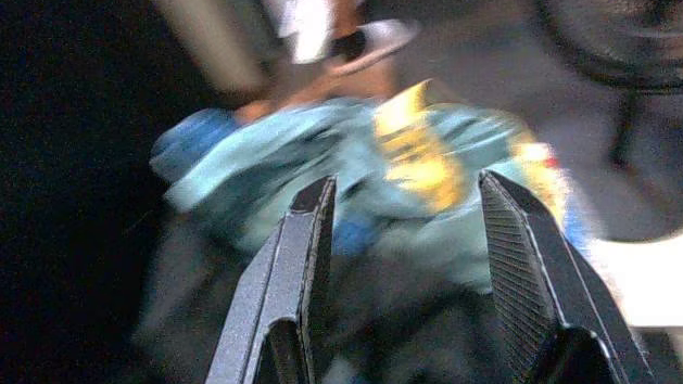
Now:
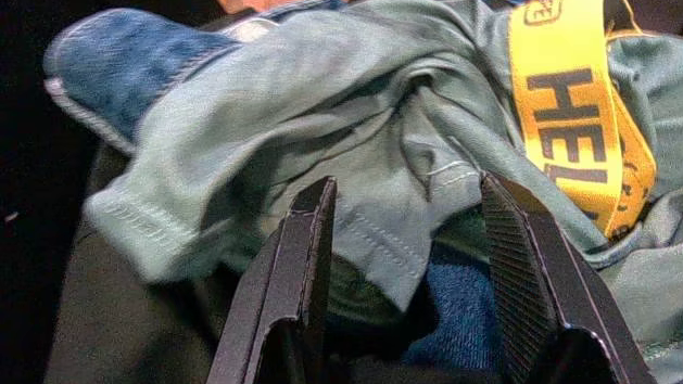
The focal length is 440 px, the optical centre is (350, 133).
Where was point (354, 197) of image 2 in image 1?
hidden
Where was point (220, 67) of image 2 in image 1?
[251, 137]
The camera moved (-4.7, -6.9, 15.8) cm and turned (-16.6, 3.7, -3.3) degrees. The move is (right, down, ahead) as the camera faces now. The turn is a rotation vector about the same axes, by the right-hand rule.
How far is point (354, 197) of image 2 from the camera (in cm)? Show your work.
Same point in image 1: hidden, so can't triangulate
Depth by eye ≈ 15.5 cm
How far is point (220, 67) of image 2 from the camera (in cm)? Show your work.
Same point in image 1: (251, 137)
Lens distortion: small
Without the rotation = (251, 137) rotated by (16.6, -3.7, 3.3) degrees = (219, -2)
Parallax in y = -2 - 67 = -69 px
Pixels from centre = -2 - 133 = -135 px
Depth = (focal length * move down - pixels from centre * move ahead) / parallax = (440 * (-6.9) - (-135) * 15.8) / (-69) = (-3036 - (-2133)) / (-69) = -903 / (-69) = 13.1 cm
